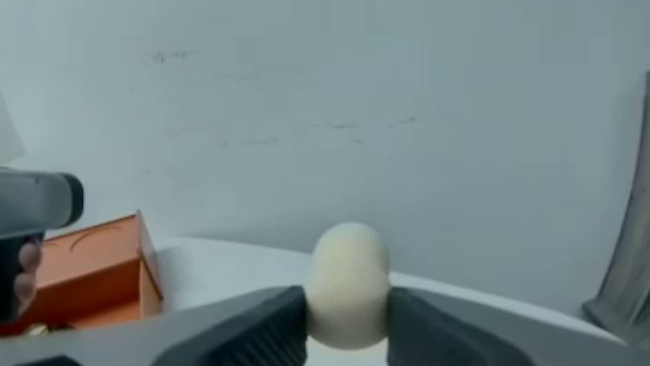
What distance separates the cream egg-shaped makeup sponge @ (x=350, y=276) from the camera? It's roughly 0.087 m from the lens.
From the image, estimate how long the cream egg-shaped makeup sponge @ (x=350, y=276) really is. 0.047 m end to end.
